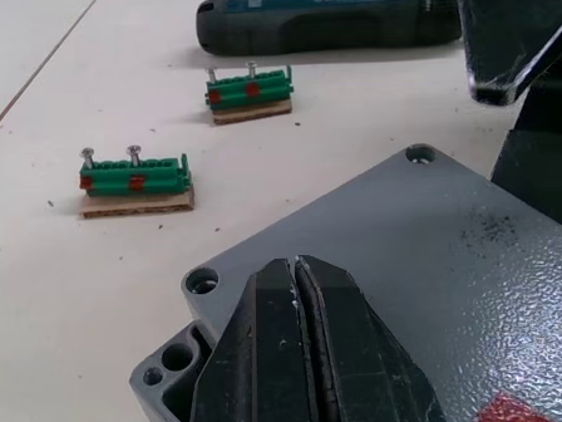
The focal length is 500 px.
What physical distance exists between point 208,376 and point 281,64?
0.907 feet

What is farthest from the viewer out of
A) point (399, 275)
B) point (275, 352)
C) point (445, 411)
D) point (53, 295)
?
point (53, 295)

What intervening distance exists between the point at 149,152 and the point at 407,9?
17.3 centimetres

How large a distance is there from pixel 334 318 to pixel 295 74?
0.26 metres

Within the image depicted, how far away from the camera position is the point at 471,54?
0.281 feet

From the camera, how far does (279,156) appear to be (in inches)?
9.71

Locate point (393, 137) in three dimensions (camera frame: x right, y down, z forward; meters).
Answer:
(0.056, -0.037, 0.256)

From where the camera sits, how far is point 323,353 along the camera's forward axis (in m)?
0.07

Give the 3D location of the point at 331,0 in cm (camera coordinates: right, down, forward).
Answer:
(3.0, -12.6, 30.4)

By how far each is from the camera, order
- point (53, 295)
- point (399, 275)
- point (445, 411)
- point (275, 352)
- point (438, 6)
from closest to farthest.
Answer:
1. point (275, 352)
2. point (445, 411)
3. point (399, 275)
4. point (53, 295)
5. point (438, 6)

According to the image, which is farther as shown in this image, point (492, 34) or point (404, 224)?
point (404, 224)

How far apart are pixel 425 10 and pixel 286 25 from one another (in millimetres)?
82

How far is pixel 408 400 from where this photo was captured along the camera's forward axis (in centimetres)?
6.2

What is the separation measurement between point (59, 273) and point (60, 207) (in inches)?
1.65

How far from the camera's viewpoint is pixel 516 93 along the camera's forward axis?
0.268 feet

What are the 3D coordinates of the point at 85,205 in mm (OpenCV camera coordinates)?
(-88, -3, 219)

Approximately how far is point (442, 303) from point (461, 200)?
31mm

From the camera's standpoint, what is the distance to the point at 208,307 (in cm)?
11.2

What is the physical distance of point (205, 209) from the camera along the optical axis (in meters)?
0.22

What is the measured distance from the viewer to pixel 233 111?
272 mm

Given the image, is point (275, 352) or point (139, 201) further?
point (139, 201)

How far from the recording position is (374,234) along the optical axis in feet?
0.38

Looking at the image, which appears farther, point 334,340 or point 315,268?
point 315,268
